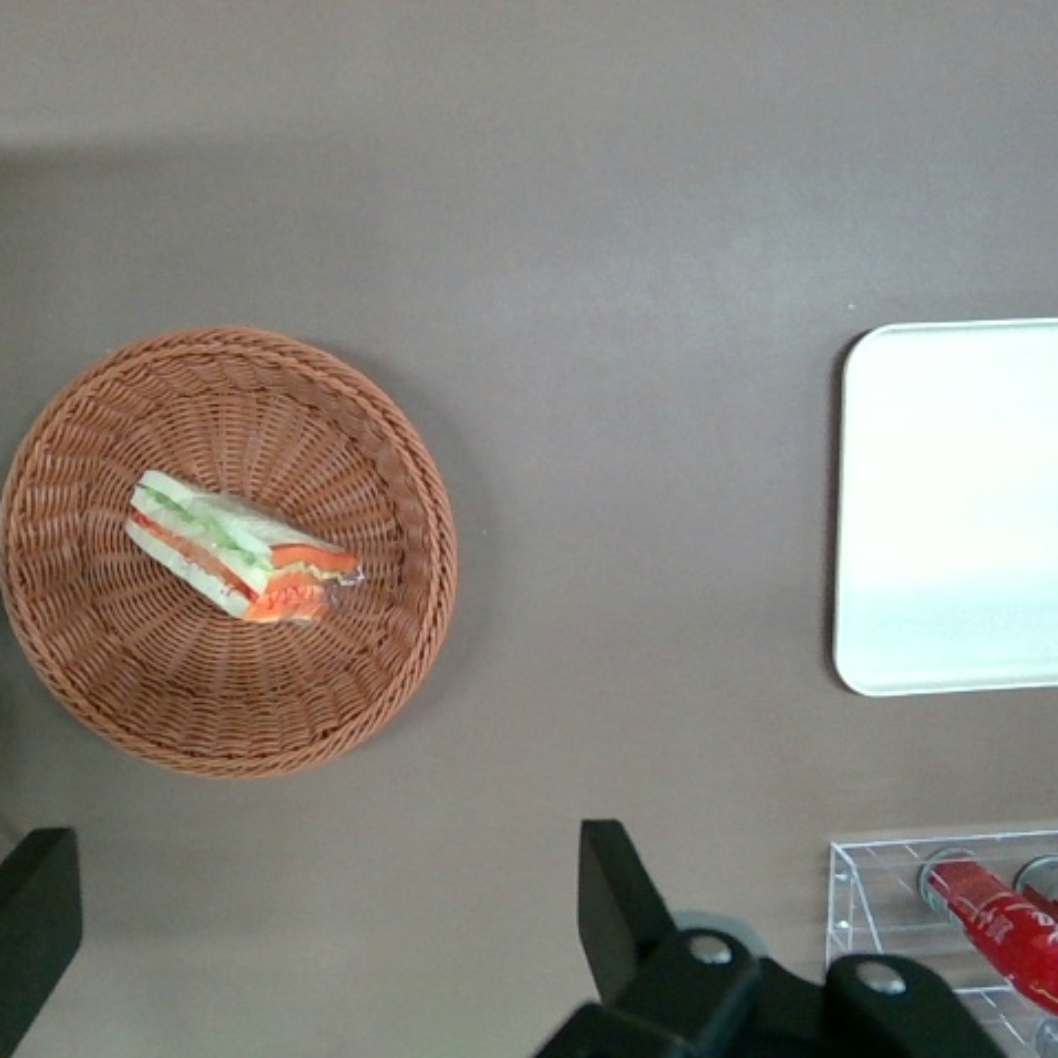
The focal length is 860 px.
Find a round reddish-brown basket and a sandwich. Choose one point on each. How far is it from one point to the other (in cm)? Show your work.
Round reddish-brown basket: pixel (93, 619), depth: about 58.8 cm
Sandwich: pixel (237, 551), depth: about 48.7 cm
Difference across the image: about 13.4 cm
Depth difference = 58.8 - 48.7 = 10.1 cm
Straight-line distance = sqrt(difference across the image^2 + depth difference^2) = sqrt(13.4^2 + 10.1^2) = 16.8 cm
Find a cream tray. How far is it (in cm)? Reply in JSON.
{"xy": [1021, 509], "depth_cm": 60.9}
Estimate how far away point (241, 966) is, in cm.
65.9
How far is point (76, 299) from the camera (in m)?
0.57
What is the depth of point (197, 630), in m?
0.60
